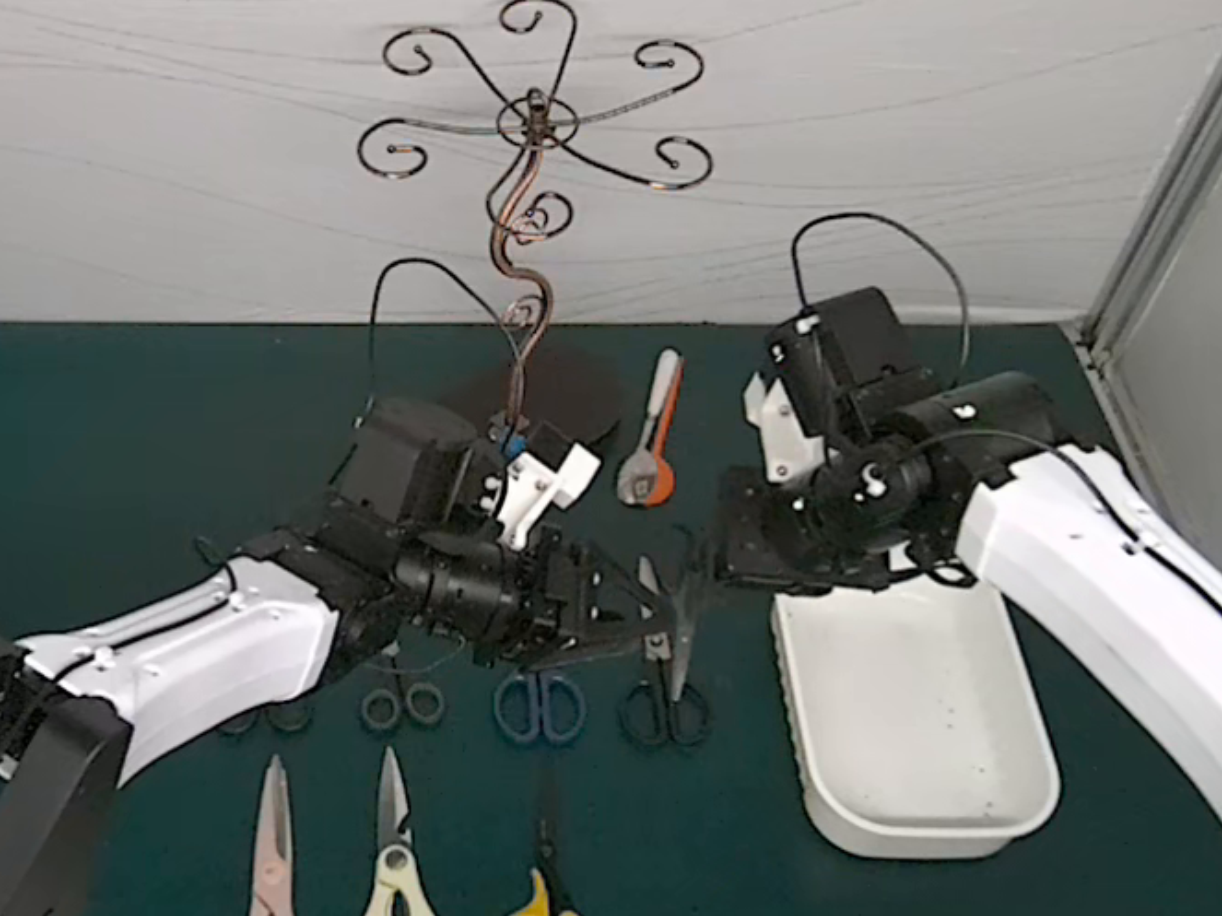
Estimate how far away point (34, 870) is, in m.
0.49
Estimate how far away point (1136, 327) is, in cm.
123.5
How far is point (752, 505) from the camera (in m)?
0.77
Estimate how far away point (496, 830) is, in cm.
93.3
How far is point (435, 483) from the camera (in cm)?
74.9
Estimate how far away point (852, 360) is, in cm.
66.7
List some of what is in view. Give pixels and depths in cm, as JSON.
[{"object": "small black scissors", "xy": [426, 703], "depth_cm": 99.0}]
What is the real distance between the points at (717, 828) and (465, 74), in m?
0.56
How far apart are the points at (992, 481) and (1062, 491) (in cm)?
2.8
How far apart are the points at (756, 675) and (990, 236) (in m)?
0.49
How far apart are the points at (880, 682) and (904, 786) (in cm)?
7.4
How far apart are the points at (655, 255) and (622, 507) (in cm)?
24.8
